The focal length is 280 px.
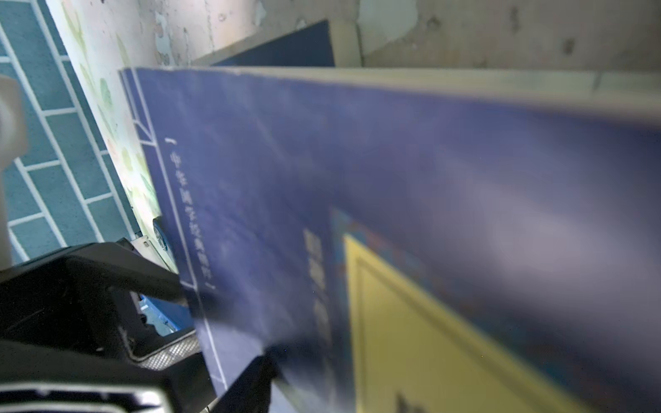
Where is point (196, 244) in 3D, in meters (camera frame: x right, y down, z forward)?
(-0.045, 0.012, 0.103)

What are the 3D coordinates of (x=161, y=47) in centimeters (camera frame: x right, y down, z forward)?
(-9.6, -8.7, 17.5)

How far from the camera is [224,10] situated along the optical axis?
11.9 cm

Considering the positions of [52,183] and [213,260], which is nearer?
[213,260]

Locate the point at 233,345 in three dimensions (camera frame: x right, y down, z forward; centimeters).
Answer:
(-3.5, 4.8, 10.9)

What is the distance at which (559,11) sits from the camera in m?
0.047

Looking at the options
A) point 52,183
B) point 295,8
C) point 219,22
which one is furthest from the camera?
point 52,183

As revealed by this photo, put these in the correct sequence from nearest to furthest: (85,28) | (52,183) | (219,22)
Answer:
(219,22) < (85,28) < (52,183)

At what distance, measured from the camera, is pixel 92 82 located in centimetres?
34.7

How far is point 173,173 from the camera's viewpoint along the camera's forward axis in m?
0.098

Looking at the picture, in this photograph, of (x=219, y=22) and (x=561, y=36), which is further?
(x=219, y=22)

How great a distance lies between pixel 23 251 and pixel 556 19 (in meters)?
0.628

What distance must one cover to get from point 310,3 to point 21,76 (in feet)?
1.699

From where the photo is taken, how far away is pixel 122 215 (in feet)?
1.708

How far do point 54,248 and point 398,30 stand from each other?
59.6 cm

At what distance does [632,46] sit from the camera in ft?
0.138

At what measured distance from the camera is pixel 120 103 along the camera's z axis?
29.3 cm

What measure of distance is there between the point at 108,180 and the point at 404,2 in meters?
0.568

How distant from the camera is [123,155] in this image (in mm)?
369

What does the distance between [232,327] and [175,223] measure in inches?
1.64

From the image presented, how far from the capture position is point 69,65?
0.437 m

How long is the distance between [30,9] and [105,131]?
0.168 meters

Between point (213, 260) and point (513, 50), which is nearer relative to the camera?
point (513, 50)
